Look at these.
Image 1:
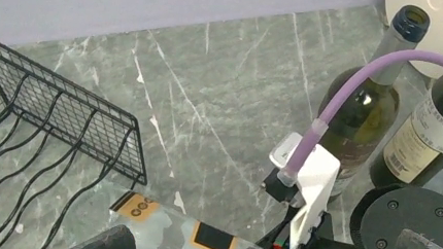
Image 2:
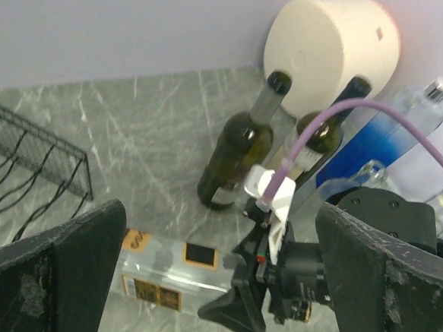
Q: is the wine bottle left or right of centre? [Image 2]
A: right
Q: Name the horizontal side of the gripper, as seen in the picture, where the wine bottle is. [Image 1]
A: right
